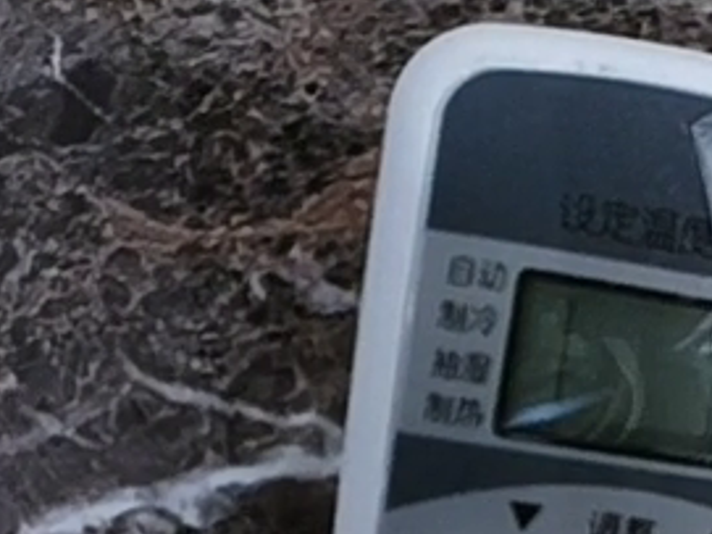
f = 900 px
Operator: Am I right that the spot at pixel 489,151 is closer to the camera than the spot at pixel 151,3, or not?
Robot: yep
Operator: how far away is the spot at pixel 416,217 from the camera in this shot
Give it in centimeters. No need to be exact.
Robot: 8 centimetres
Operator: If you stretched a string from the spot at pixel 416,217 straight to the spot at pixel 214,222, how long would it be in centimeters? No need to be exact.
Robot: 3 centimetres
